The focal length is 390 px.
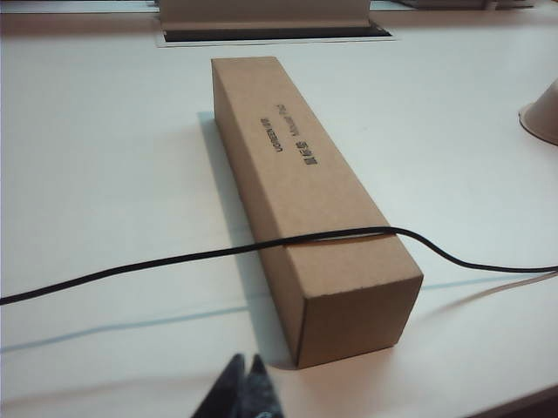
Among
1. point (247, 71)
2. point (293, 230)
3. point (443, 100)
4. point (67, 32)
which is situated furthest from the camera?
point (67, 32)

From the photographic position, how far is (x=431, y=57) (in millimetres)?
620

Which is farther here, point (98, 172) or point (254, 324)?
point (98, 172)

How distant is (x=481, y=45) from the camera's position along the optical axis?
67.8 cm

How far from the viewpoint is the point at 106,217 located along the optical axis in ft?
1.006

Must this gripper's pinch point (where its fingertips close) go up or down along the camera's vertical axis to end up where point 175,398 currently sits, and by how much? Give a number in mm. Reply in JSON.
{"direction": "down", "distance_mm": 63}

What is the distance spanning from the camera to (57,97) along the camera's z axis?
17.09 inches

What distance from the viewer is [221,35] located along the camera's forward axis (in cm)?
61.9

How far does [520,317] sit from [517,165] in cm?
20.0

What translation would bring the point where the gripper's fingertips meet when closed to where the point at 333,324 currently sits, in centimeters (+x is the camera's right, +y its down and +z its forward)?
(3.4, 2.2, 11.3)

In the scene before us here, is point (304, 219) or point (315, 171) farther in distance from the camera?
point (315, 171)

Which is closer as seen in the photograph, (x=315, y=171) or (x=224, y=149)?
(x=315, y=171)

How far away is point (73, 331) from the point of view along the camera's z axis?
0.236 m

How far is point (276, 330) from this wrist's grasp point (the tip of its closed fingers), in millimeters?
156

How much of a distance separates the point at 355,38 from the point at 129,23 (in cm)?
36.0

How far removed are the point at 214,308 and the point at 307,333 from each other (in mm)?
75

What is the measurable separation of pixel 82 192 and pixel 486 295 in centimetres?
32.1

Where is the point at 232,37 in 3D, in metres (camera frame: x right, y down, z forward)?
(-0.084, -0.266, 0.613)

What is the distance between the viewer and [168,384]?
0.714 ft

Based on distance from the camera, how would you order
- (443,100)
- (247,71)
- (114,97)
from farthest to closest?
(443,100) → (114,97) → (247,71)

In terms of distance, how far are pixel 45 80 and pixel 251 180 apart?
0.339 metres

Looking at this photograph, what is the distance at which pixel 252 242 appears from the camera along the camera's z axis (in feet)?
0.984

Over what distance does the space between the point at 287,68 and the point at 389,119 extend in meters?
0.172

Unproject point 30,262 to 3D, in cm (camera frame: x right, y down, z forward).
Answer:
(-17.3, 3.6, 27.0)

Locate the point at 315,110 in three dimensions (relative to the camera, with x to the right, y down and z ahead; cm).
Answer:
(3.4, -11.7, 46.4)

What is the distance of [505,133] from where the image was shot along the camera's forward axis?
45.7 centimetres

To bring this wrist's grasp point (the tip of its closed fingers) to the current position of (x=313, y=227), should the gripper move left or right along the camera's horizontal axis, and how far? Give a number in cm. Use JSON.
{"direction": "right", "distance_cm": 2.5}
